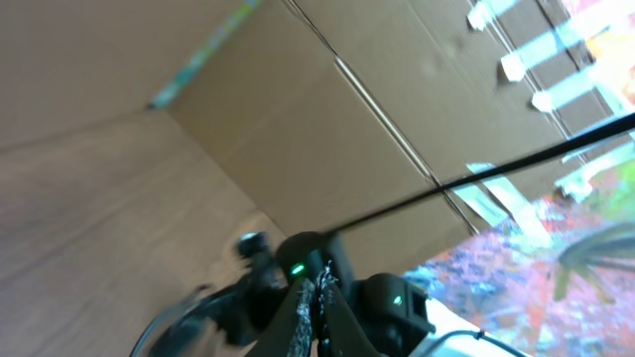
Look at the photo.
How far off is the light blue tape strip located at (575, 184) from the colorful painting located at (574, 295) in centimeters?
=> 36.0
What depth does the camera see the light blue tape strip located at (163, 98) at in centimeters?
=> 85.4
